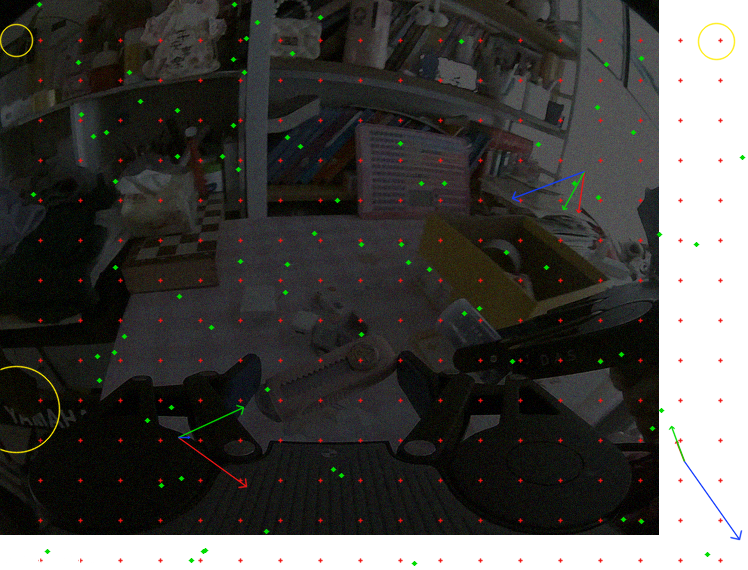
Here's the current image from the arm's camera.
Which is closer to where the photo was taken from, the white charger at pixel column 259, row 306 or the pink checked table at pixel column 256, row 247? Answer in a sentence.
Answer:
The white charger is the nearer one.
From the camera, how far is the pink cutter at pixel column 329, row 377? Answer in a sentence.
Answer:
It's 6 inches away.
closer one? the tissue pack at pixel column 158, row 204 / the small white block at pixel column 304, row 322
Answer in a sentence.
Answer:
That would be the small white block.
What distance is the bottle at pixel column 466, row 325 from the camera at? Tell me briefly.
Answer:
8 inches, roughly.
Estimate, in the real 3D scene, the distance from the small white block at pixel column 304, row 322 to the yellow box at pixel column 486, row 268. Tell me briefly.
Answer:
About 9 inches.
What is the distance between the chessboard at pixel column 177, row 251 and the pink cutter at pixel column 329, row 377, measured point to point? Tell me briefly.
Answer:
14 inches or so.
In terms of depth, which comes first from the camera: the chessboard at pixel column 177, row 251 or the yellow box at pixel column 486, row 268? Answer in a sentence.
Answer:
That's the yellow box.
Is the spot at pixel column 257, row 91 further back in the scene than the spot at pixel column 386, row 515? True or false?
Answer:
True
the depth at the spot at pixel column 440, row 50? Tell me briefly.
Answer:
Maybe 22 inches.
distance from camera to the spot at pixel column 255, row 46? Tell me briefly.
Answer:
Maybe 16 inches.
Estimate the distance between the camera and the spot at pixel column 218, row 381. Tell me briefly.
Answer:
Somewhere near 4 inches.
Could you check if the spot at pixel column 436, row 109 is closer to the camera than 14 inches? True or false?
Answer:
False
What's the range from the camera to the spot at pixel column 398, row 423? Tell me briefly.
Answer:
11 inches, roughly.
